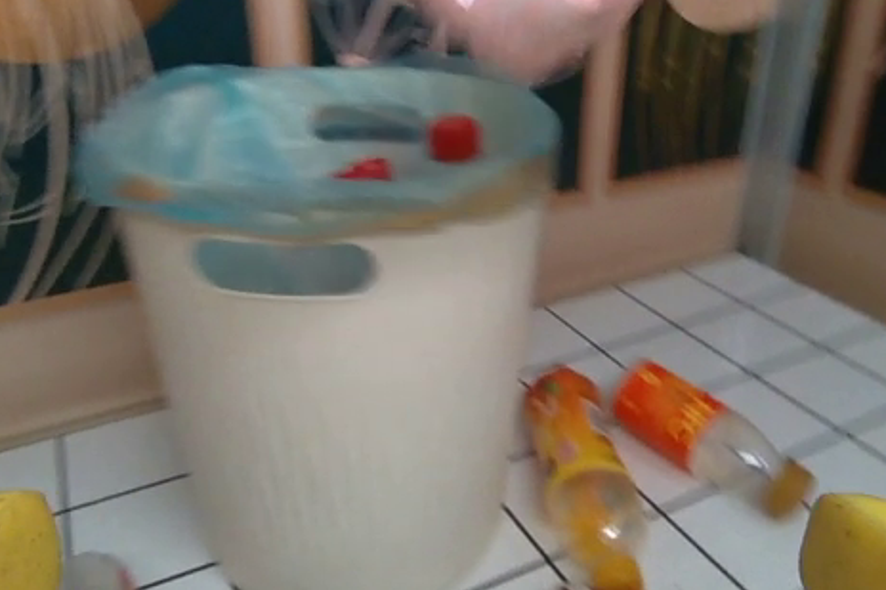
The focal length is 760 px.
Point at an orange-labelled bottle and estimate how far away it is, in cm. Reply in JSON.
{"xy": [594, 506], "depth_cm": 50.4}
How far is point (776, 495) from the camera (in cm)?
53.4
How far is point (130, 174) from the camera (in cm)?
35.3
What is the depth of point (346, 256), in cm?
34.5
